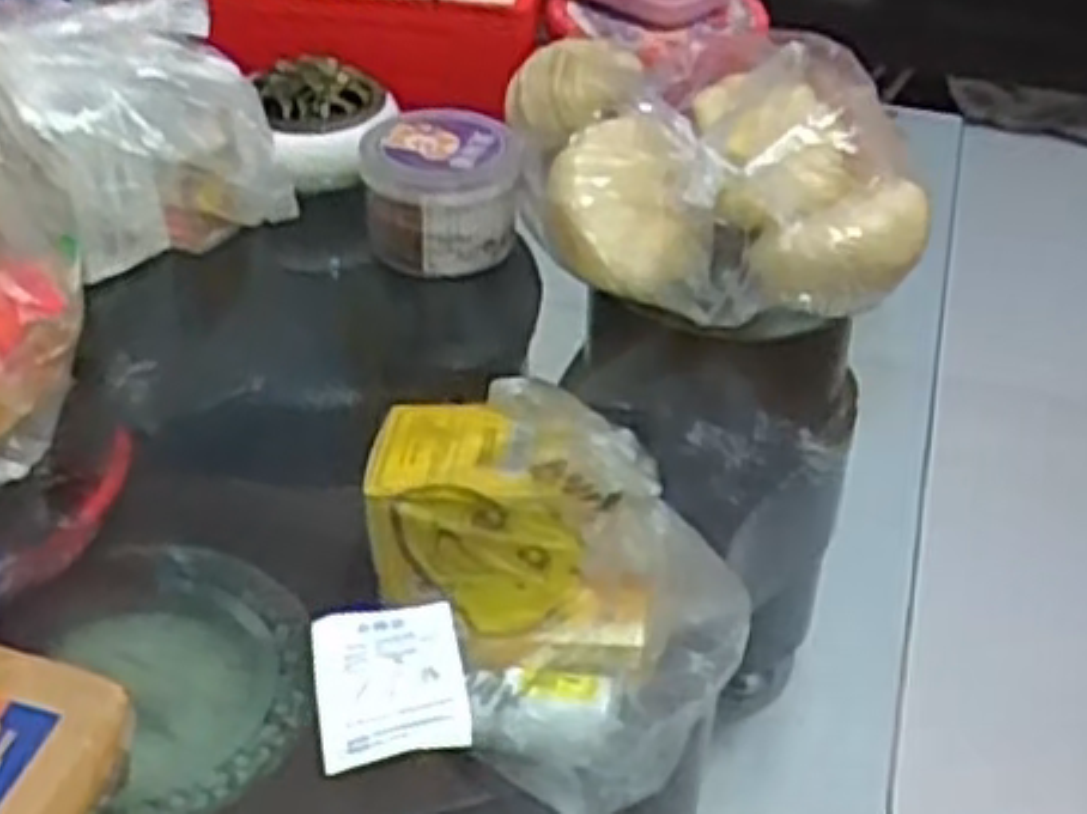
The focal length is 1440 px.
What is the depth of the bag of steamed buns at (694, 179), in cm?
70.5
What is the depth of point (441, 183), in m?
0.697
